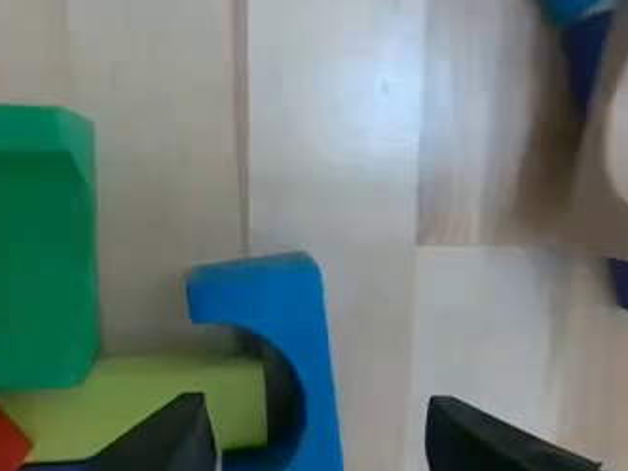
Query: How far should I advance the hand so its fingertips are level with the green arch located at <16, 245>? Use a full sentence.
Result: In the pointing direction, the distance still to close between the jaws and the green arch located at <16, 245> is 1.5in.
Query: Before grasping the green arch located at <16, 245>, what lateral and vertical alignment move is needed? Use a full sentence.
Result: Pointing the fingers straight at the green arch located at <16, 245> calls for a shift of 2.6in to the left and 0.9in up.
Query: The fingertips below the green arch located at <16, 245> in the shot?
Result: Yes.
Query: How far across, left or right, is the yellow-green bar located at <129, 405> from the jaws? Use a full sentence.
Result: Seen from the wrist camera, the yellow-green bar located at <129, 405> is offset from the fingertips by 1.7in to the left.
